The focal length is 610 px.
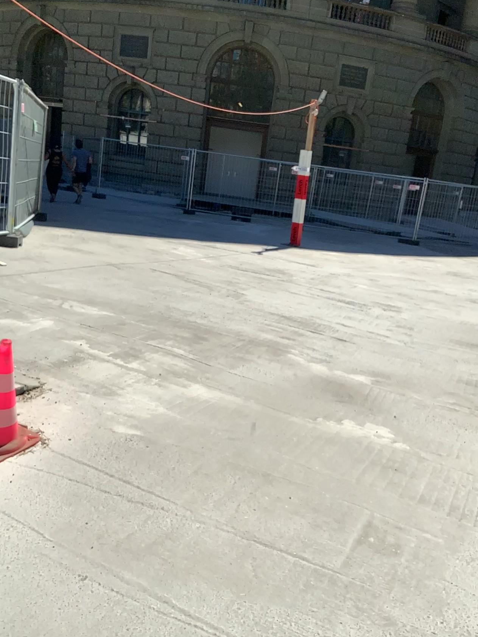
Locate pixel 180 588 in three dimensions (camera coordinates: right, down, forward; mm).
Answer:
(-185, 849, 1930)

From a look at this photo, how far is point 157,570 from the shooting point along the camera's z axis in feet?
6.54

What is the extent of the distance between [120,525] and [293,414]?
1378 millimetres

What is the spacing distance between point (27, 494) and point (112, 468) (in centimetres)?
36

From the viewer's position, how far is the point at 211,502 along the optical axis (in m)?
2.40

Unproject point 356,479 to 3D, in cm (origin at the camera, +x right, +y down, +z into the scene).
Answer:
(52, 72, 270)

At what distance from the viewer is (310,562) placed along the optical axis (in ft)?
6.93

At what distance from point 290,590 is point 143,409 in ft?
4.79

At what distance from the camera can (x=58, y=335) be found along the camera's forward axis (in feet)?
13.7

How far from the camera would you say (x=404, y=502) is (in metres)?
2.56

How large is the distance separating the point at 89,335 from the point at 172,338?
599 mm

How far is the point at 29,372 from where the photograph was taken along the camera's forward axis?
11.4 ft

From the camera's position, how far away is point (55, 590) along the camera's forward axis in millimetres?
1874

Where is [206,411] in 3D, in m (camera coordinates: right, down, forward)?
(-0.18, 0.50, 3.26)

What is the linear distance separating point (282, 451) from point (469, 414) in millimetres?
1495

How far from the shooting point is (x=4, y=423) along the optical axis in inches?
103

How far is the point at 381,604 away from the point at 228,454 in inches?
40.9

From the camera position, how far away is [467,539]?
7.66ft
